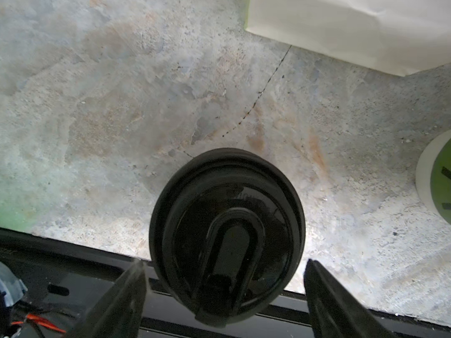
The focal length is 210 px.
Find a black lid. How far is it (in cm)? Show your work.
Location: (227, 223)
Edges: (171, 177), (282, 289)
Apparent size = sqrt((282 - 171)**2 + (289 - 177)**2) = 158 px
Real size ~ 8.0 cm
Distance from the camera = focal length * real size / apparent size = 210 * 8.0 / 158 = 10.6 cm
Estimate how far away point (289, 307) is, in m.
0.159
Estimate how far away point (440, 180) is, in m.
0.127
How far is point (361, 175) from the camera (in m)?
0.149
